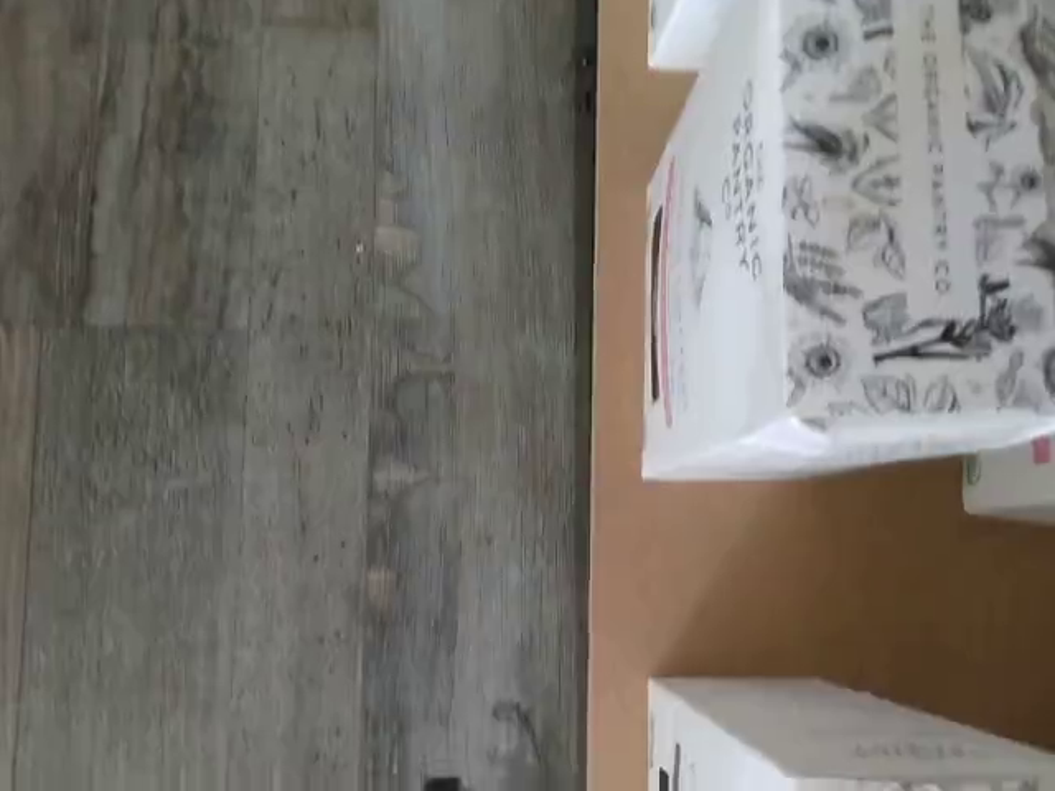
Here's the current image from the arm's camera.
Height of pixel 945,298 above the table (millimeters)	187
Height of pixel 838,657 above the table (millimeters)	0
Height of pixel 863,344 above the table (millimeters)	185
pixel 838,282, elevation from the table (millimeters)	184
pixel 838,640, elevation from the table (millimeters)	0
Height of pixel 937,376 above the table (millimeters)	187
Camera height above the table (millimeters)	385
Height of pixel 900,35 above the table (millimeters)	184
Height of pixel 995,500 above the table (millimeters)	25
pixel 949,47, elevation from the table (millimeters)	184
